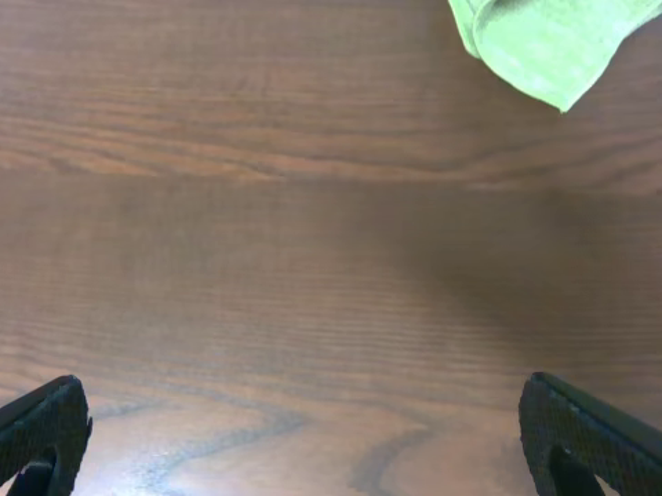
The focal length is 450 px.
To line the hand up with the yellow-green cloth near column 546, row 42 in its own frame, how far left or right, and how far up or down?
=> right 19.7 centimetres / up 7.3 centimetres
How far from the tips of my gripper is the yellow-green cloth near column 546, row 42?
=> 38.2 centimetres
